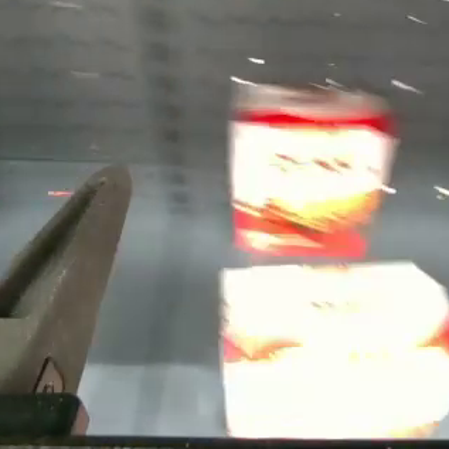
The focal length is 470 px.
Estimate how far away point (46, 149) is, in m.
0.40
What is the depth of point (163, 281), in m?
0.41
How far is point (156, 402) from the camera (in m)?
0.33
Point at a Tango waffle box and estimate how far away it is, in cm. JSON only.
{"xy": [313, 143], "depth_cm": 33.4}
